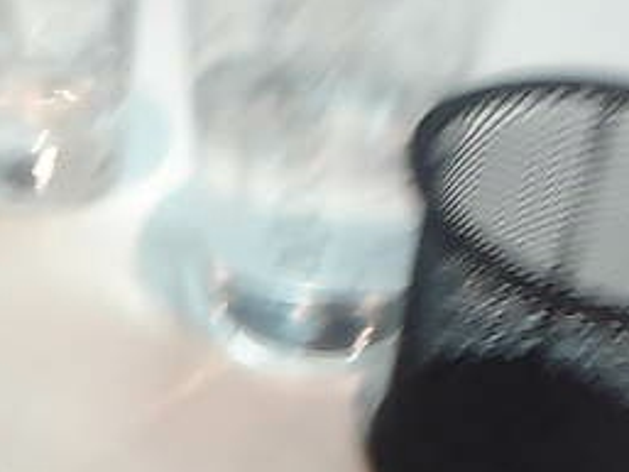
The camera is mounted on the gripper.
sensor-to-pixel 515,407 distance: 255 mm.
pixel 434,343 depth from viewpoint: 263 mm.
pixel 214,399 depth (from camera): 317 mm.
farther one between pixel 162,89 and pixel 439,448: Pixel 162,89.
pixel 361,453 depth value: 308 mm.
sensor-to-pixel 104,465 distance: 294 mm.
